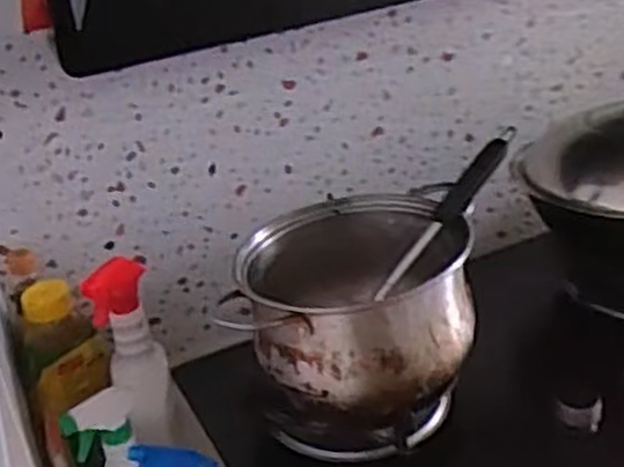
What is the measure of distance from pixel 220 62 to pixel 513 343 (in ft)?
1.793

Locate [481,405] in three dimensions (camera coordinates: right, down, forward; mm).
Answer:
(223, 227, 1164)

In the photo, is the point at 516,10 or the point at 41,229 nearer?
the point at 41,229

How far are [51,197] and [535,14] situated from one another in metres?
0.730

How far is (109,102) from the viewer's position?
107.5 cm

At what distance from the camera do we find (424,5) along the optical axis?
3.931 feet

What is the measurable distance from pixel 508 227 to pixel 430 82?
293 mm

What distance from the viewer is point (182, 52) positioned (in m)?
1.084

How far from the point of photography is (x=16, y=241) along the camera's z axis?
3.586ft

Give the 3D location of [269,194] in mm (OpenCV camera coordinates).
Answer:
(-60, -54, 1226)

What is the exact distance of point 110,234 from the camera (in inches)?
44.99

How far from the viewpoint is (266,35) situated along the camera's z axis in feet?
3.720

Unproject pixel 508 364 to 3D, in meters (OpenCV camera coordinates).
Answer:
(0.267, 0.178, 1.195)

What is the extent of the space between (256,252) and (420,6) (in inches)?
18.32

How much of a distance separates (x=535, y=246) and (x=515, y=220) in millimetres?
205

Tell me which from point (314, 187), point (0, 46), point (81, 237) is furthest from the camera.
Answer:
point (314, 187)

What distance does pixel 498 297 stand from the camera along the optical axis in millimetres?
1201

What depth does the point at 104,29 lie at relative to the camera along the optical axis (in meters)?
0.985

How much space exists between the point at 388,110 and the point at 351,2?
16.6cm

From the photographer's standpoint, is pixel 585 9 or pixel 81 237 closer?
pixel 81 237

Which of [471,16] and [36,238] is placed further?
[471,16]

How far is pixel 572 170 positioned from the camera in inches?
42.36

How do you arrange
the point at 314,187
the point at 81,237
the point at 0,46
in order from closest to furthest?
the point at 0,46 < the point at 81,237 < the point at 314,187
